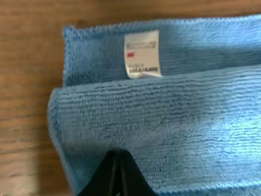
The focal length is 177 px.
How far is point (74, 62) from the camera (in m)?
0.094
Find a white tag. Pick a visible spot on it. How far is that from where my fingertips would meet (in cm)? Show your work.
Where the fingertips would meet: at (115, 161), depth ≈ 9.5 cm
White tag: at (142, 54), depth ≈ 9.5 cm
Ahead = object depth - fingertip depth = 9.5 - 9.5 = 0.0 cm
Right of the fingertips ≈ 1.5 cm
Down from the fingertips ≈ -5.7 cm
Distance = √(ahead² + right² + down²) = √(0.0² + 1.5² + (-5.7)²) = 5.9 cm
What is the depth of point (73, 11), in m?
0.101
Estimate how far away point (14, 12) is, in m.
0.096
